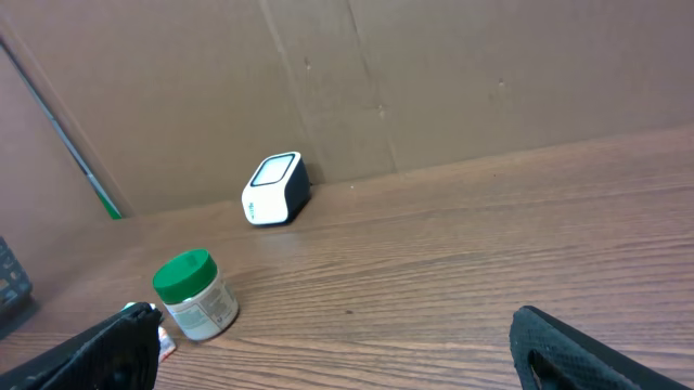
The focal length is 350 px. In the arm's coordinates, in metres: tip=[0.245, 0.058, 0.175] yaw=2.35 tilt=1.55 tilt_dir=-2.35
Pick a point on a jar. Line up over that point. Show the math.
Jar: at (201, 302)
Spot straight below the gripper: below the image
Gap right in the image ~ -0.206 m
Gap up in the image ~ 0.214 m
Image right, in the arm's axes = (cos(yaw), sin(yaw)) = (cos(2.35), sin(2.35)) = (-0.703, 0.711)
Image up, in the arm's axes = (-sin(yaw), cos(yaw)) = (-0.711, -0.703)
Move = gap right * image right + gap up * image up = -0.206 * (-0.703, 0.711) + 0.214 * (-0.711, -0.703) = (-0.007, -0.297) m
Goal = tip + move = (0.245, 0.058) + (-0.007, -0.297) = (0.238, -0.239) m
Length of the move = sqrt((-0.007)**2 + (-0.297)**2) = 0.297 m
Lined up before the move (within 0.02 m)? 0.297 >= 0.02, so no
